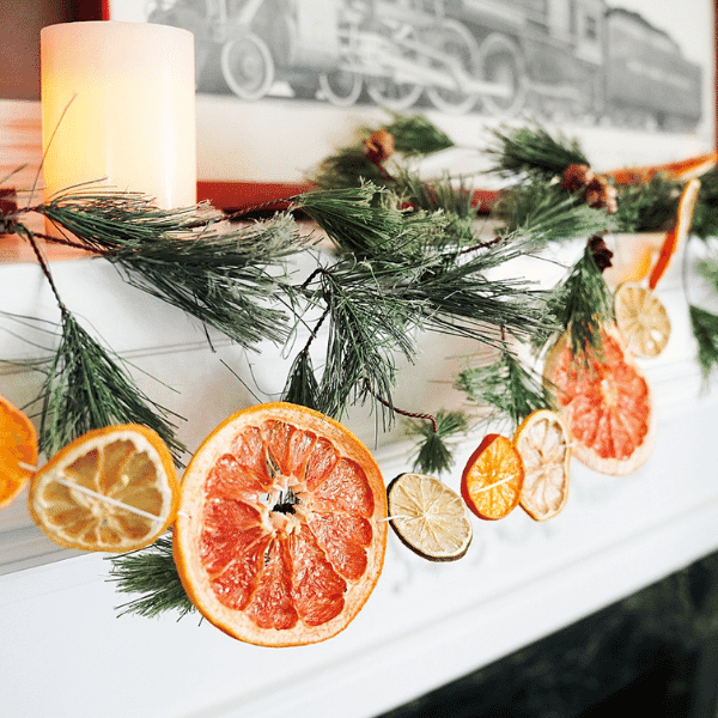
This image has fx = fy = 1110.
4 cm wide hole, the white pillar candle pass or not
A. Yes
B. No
B.
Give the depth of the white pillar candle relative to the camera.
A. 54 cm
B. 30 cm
A.
